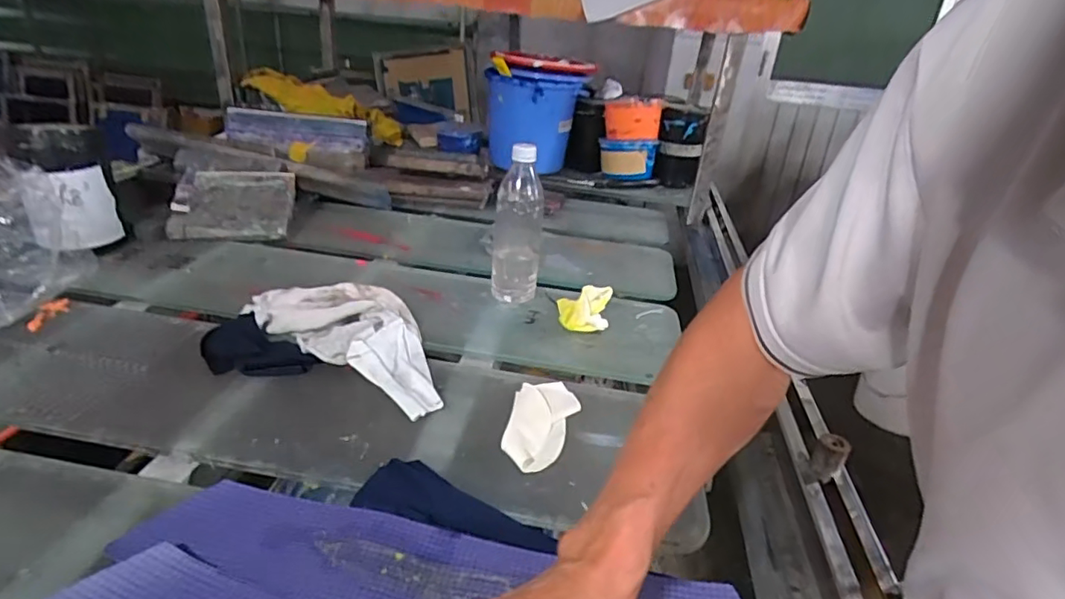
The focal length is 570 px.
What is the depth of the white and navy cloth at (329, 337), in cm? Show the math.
Edges: (201, 343), (443, 401)
Physical size ≈ 27.3 cm
Size in pixels = √((443 - 201)² + (401 - 343)²) = 249 px
Distance = focal length · physical size / size in pixels = 570 · 27.3 / 249 = 62.5 cm
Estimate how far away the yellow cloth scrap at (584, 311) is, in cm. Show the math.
Edges: (556, 301), (610, 301)
Physical size ≈ 6.8 cm
Size in pixels = 610 - 556 = 54 px
Distance = focal length · physical size / size in pixels = 570 · 6.8 / 54 = 71.8 cm
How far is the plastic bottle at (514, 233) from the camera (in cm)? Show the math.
Edges: (523, 142), (512, 304)
Physical size ≈ 21.1 cm
Size in pixels = √((523 - 512)² + (304 - 142)²) = 162 px
Distance = focal length · physical size / size in pixels = 570 · 21.1 / 162 = 74.2 cm
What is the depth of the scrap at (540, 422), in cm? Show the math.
Edges: (561, 382), (521, 472)
Physical size ≈ 9.5 cm
Size in pixels = √((561 - 521)² + (472 - 382)²) = 98 px
Distance = focal length · physical size / size in pixels = 570 · 9.5 / 98 = 55.3 cm
